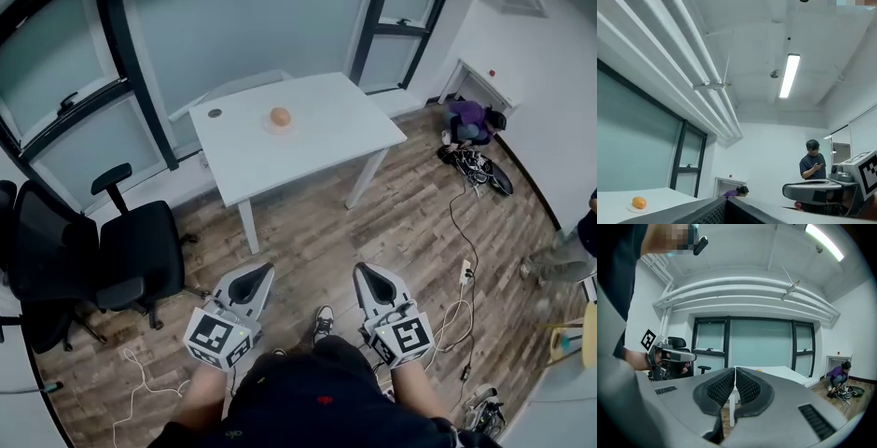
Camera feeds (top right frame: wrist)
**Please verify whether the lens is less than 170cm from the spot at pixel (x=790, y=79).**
No.

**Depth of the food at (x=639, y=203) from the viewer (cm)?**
The z-distance from the camera to the food at (x=639, y=203) is 41.9cm.

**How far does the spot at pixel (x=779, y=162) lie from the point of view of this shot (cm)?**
The range from the camera to the spot at pixel (x=779, y=162) is 313.9cm.

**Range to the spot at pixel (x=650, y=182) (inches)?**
Along the camera's viewing axis, the spot at pixel (x=650, y=182) is 46.8in out.

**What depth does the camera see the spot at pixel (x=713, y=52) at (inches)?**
In camera coordinates, the spot at pixel (x=713, y=52) has a depth of 92.4in.

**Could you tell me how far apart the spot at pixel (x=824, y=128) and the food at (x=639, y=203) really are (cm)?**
distance from the spot at pixel (x=824, y=128) to the food at (x=639, y=203) is roughly 454.5cm

